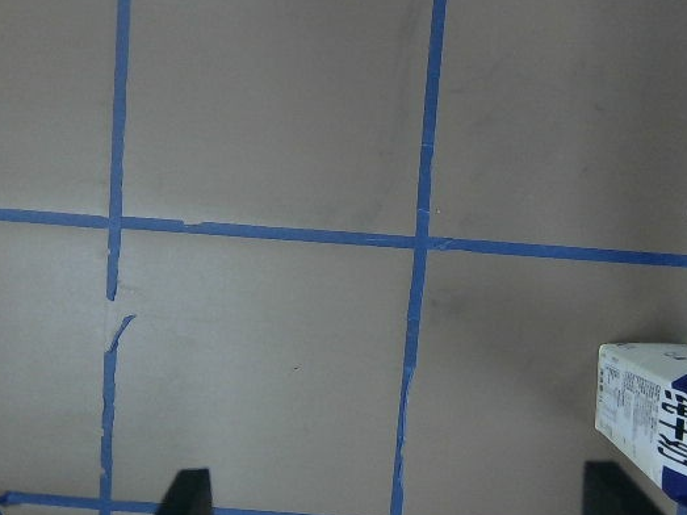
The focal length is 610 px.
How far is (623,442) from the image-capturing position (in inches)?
17.65

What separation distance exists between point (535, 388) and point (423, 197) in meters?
0.18

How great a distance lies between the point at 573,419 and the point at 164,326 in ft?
1.13

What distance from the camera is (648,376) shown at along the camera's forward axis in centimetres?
41.6

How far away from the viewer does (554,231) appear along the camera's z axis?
486 millimetres

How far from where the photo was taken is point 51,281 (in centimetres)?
49.8

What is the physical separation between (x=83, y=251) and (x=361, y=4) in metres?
0.29

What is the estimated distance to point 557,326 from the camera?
49.4 centimetres

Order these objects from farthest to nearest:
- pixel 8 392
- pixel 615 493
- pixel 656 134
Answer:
1. pixel 8 392
2. pixel 656 134
3. pixel 615 493

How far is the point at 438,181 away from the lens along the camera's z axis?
48.3cm

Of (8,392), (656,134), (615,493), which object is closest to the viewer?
(615,493)

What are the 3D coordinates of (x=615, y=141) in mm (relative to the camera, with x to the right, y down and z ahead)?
(213, -91, 477)

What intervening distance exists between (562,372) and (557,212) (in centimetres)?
13.1

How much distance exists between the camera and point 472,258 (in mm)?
489

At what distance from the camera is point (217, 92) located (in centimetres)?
47.9

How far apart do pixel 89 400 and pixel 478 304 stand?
0.33m

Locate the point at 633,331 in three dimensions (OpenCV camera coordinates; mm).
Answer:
(235, 60, 493)

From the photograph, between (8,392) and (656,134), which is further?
(8,392)

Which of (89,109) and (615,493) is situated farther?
(89,109)

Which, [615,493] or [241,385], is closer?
[615,493]

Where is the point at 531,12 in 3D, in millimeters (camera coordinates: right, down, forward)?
(144, -188, 467)

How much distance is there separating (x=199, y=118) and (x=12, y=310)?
220 mm

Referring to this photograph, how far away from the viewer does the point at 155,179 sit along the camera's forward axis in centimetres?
48.7
